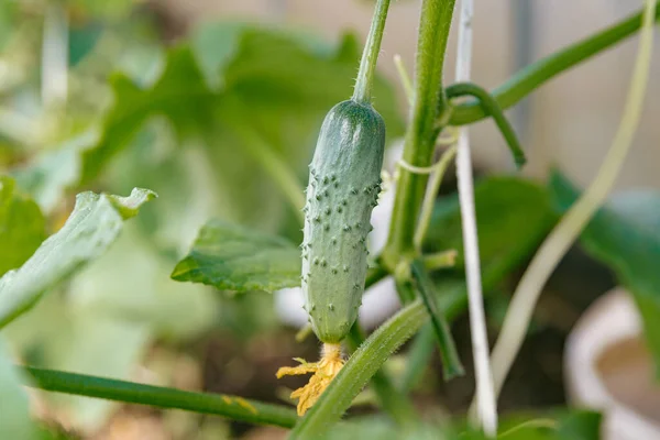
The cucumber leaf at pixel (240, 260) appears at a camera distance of 47 centimetres.
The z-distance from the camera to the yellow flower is 41 centimetres.
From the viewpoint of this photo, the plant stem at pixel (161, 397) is 43 centimetres away.
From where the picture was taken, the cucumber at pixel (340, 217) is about 40 centimetres away.
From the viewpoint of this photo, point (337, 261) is 39 centimetres away.
